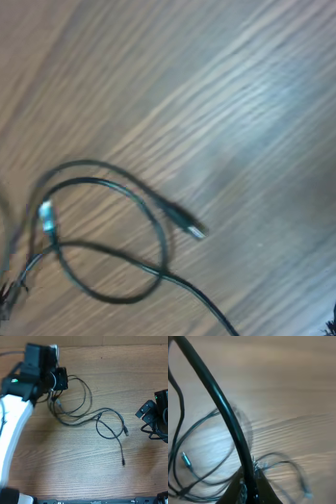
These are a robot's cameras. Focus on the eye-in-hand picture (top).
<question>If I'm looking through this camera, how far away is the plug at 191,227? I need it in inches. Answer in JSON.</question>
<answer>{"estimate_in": 11.1}</answer>
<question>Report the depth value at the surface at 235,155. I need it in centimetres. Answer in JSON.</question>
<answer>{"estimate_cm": 26.8}</answer>
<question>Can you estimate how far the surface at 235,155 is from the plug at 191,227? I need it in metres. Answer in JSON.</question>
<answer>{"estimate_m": 0.070}</answer>
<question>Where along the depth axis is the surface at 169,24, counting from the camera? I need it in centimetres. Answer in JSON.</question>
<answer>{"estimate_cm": 27.6}</answer>
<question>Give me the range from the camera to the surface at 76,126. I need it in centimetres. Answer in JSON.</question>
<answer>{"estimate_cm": 31.3}</answer>
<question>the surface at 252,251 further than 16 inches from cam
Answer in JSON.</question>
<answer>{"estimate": false}</answer>
